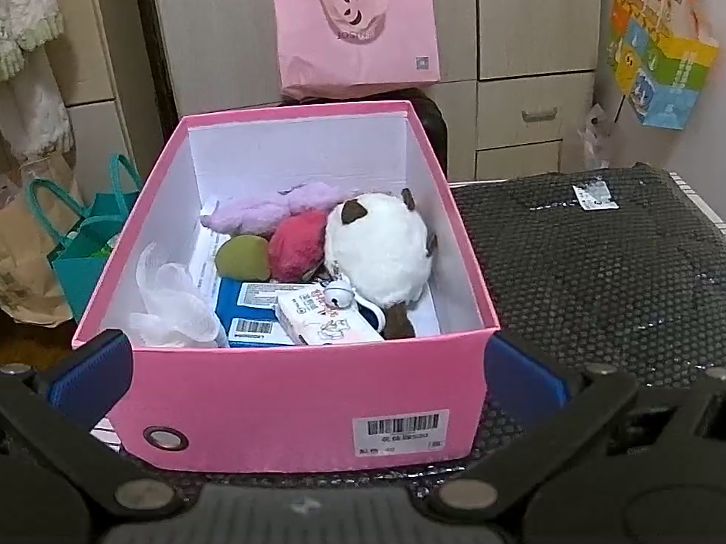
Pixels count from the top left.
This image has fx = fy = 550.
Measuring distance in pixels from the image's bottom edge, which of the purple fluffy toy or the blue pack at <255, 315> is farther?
the purple fluffy toy
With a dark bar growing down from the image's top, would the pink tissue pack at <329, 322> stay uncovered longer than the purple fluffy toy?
yes
